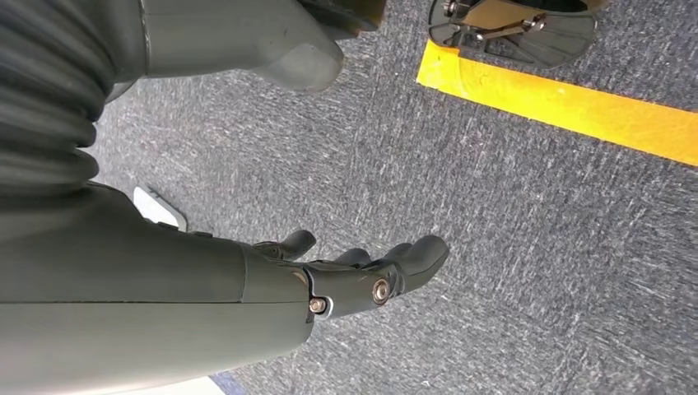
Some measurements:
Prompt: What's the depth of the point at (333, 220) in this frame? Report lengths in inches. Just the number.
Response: 24

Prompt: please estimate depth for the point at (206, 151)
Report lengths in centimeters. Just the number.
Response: 78

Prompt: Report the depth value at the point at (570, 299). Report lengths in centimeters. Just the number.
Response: 44

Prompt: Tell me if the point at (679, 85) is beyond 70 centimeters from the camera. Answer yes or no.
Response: No

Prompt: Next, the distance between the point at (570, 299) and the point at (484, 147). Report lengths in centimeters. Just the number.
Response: 21

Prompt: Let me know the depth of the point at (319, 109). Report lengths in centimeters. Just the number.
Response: 61

